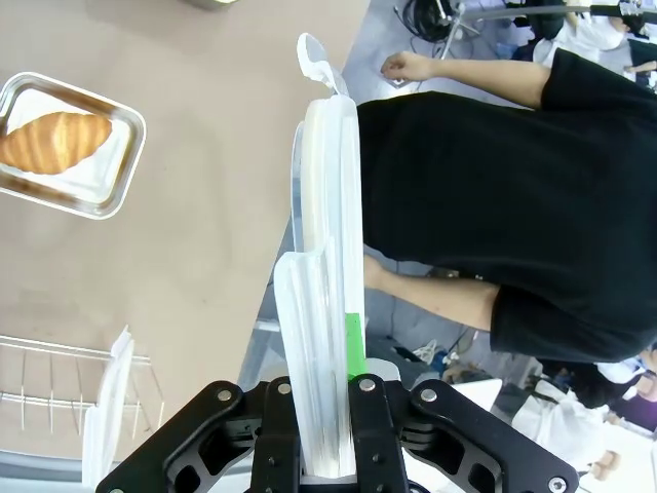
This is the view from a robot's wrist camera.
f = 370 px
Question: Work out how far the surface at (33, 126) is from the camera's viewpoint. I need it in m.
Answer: It's roughly 0.290 m from the lens.

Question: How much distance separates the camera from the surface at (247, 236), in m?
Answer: Roughly 0.538 m.

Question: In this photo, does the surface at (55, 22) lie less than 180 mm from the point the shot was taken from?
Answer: No.

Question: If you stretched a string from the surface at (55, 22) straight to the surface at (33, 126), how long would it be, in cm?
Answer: They're about 13.9 cm apart.

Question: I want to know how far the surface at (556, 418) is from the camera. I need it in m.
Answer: That's 2.189 m.

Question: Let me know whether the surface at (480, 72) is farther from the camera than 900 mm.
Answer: No.

